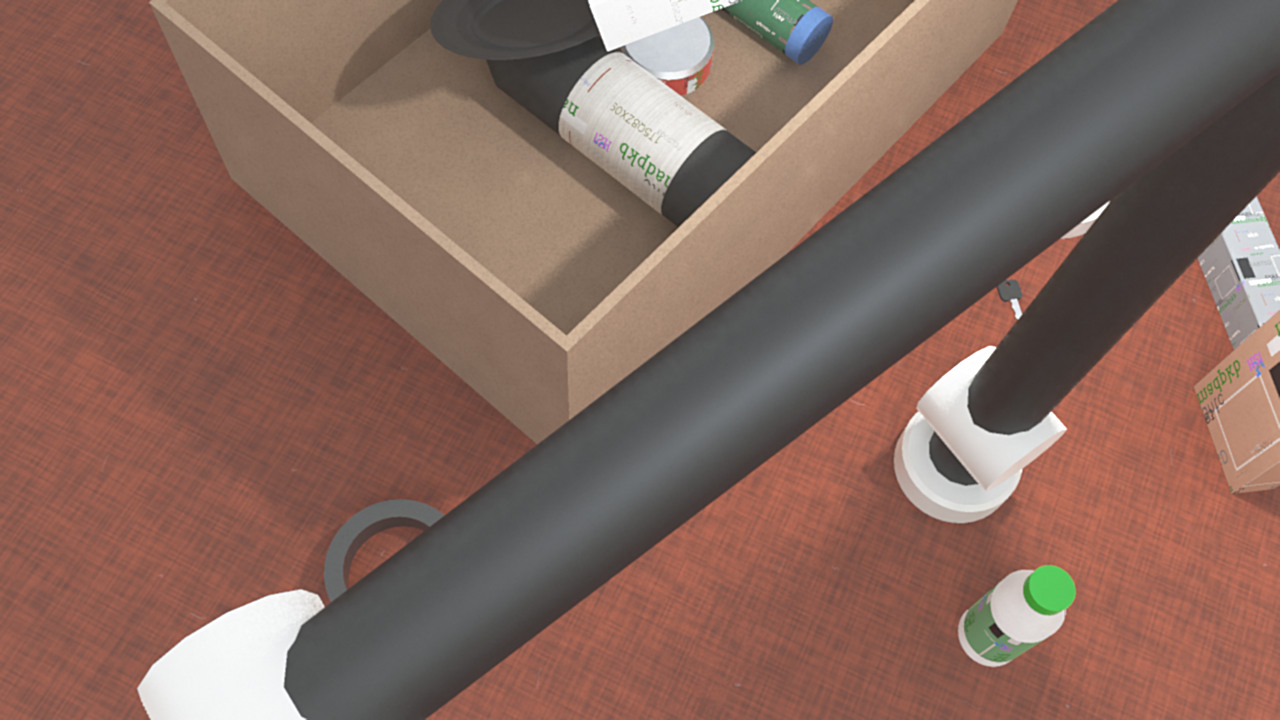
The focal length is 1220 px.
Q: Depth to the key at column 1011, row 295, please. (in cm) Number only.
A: 103.0
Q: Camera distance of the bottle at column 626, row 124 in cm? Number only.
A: 99.0
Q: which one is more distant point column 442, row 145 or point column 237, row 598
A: point column 442, row 145
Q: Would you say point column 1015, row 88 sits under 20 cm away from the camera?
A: no
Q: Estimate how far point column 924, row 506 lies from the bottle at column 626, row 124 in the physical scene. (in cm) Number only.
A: 38.5
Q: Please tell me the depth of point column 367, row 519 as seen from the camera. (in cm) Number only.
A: 90.2
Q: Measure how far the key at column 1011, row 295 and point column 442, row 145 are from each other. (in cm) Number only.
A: 50.8
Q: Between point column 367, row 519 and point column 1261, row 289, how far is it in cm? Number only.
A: 73.6
